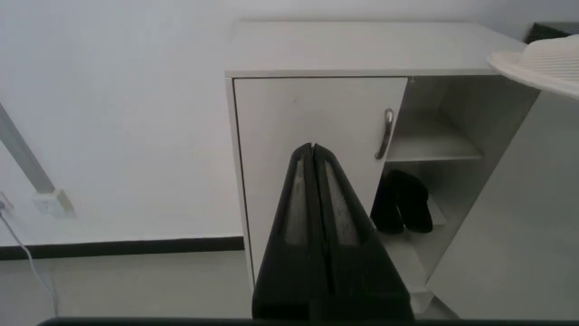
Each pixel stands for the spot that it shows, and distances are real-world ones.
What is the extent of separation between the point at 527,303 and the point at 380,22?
641 mm

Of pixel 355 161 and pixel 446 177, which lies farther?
pixel 446 177

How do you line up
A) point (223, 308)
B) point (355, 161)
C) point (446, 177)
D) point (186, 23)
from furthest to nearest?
point (223, 308)
point (446, 177)
point (186, 23)
point (355, 161)

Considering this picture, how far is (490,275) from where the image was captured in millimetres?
630

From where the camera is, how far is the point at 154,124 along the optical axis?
711 millimetres

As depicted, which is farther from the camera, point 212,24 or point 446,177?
point 446,177

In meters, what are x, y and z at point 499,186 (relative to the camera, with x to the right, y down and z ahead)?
(0.398, 0.038, 0.548)

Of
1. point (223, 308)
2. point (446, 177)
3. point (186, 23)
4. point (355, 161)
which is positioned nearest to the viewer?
point (355, 161)

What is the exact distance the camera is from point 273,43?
0.454m

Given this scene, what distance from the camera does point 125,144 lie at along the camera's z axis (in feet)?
2.425

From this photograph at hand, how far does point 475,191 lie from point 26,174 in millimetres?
1076

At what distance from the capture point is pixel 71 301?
89.5cm

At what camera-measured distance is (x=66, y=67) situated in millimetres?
616

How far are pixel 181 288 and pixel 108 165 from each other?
43.9 centimetres

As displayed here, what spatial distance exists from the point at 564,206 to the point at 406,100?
37.2 centimetres

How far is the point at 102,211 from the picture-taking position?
0.878 metres

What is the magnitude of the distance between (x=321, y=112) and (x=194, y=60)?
1.177 ft

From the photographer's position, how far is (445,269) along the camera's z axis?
2.358 ft

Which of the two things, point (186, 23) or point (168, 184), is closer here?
point (186, 23)

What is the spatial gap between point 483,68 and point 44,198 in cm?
104.0

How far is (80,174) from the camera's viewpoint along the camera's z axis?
787 millimetres

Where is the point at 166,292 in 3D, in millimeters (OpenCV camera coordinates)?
(-378, 395, 918)

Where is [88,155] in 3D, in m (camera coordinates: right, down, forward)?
(-0.512, -0.029, 0.752)
